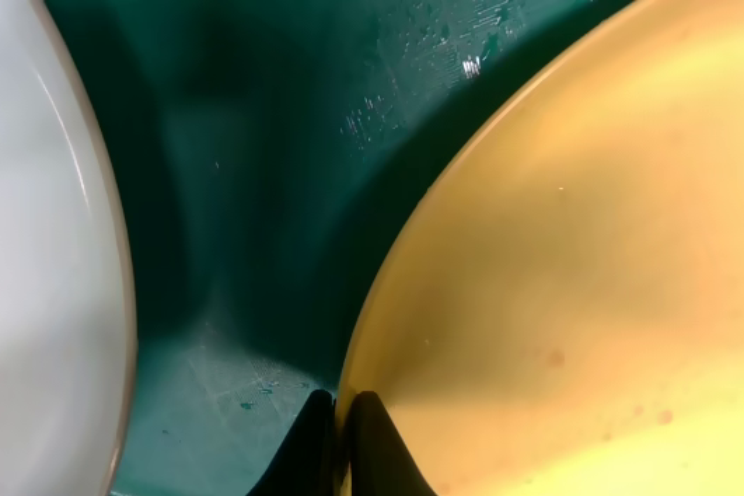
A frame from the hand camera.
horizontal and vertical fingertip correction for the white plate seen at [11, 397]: left 7 centimetres and up 1 centimetre
